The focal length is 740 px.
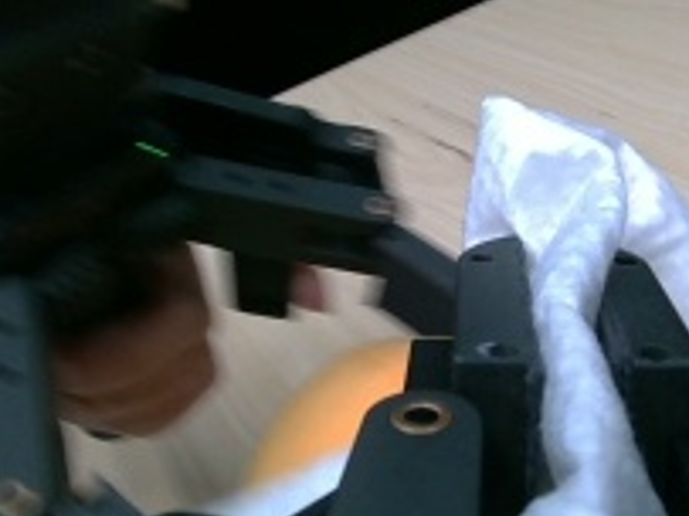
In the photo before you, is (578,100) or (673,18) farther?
(673,18)

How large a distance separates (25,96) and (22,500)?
73 millimetres

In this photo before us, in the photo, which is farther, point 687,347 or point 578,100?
point 578,100

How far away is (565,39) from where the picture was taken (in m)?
0.51

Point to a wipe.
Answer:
(568,201)

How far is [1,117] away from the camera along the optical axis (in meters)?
0.15

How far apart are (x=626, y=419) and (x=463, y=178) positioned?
1.096 ft

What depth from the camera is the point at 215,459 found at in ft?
0.95

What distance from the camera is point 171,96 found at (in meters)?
0.18

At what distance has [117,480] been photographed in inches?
11.71

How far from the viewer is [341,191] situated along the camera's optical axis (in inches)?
6.65

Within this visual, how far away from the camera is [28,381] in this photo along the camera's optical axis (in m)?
0.14

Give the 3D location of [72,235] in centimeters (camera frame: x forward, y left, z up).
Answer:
(16.2, 5.4, 0.5)

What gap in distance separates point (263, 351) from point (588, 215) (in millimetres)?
256

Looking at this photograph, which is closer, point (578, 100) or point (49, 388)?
point (49, 388)

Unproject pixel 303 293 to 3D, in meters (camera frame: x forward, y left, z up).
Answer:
(0.186, 0.009, -0.009)

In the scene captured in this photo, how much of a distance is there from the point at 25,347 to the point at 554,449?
0.10 m

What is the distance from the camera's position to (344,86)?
0.54 m
